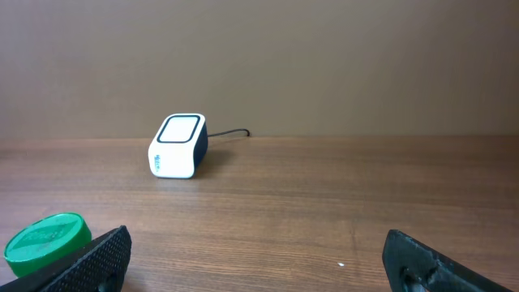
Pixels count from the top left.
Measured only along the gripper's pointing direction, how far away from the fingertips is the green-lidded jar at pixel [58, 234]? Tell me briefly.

That'd be 0.121 m.

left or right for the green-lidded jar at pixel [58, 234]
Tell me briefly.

left

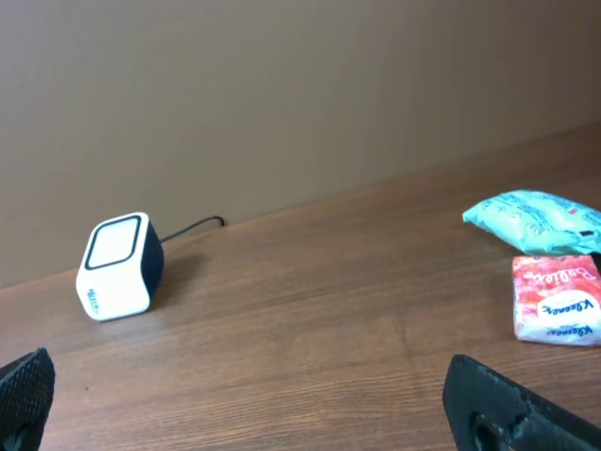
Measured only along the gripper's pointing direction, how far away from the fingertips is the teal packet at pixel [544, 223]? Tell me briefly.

That'd be 0.257 m.

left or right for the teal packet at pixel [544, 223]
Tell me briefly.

right

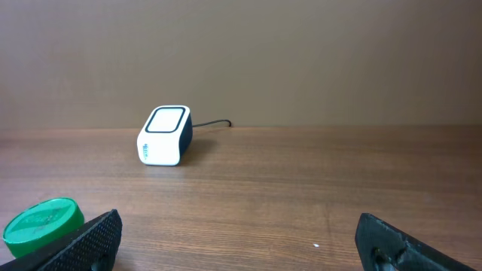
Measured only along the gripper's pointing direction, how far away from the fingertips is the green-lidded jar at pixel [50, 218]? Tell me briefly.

That'd be 0.120 m.

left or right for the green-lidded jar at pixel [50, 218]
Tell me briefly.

left

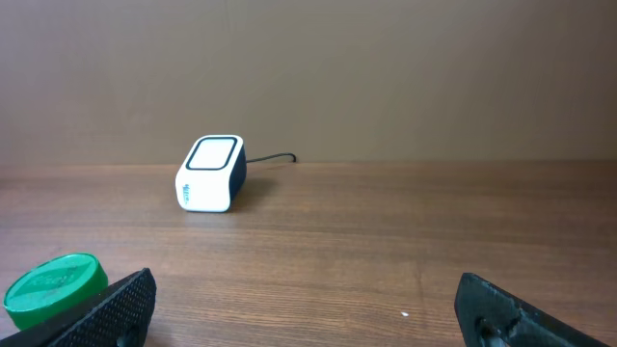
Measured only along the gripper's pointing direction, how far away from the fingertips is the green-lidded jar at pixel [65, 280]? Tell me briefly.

That'd be 0.120 m.

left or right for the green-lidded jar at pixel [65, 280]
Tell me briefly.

left

